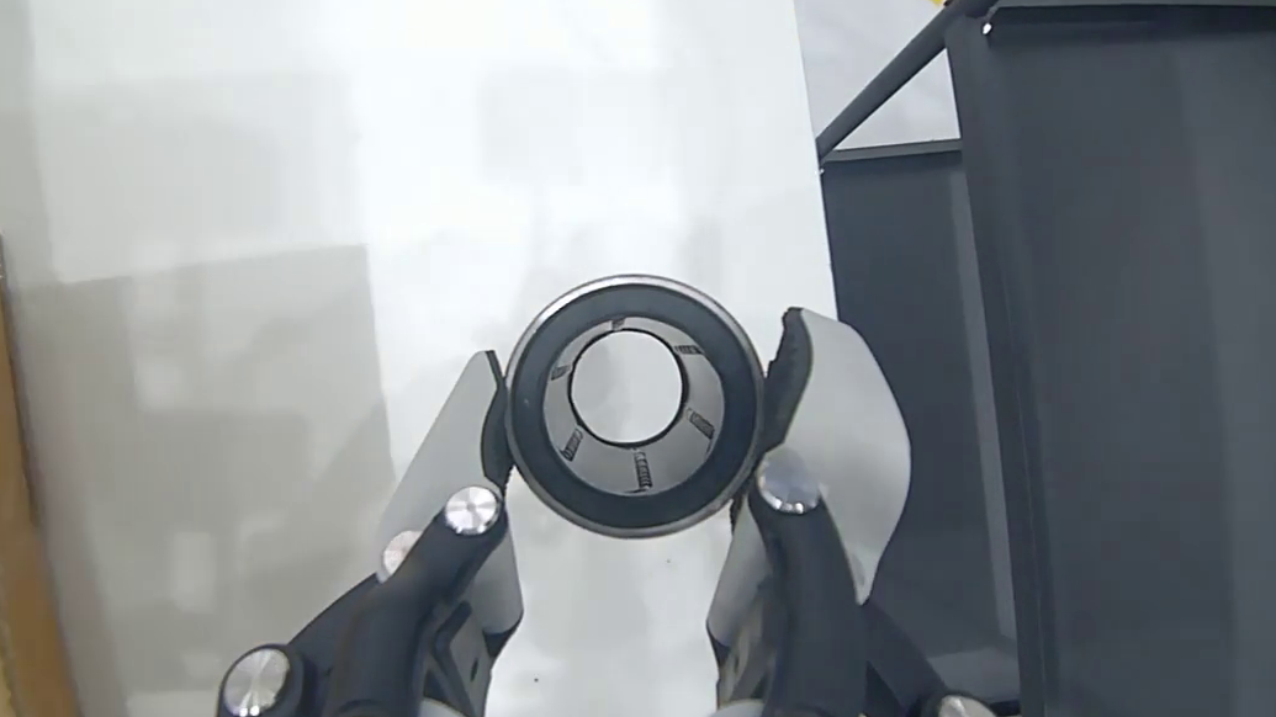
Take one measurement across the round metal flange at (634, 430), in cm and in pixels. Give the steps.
Actual size ≈ 5.0 cm
Edge pixels: (634, 276), (634, 536)
Size in pixels = 536 - 276 = 260 px
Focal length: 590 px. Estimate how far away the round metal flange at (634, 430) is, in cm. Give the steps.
Distance = focal length × actual size / size in pixels = 590 × 5.0 / 260 = 11.3 cm
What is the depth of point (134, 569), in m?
0.214
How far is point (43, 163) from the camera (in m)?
0.208
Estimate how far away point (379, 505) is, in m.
0.218
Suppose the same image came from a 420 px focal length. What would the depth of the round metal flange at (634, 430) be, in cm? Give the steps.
Distance = focal length × actual size / size in pixels = 420 × 5.0 / 260 = 8.1 cm
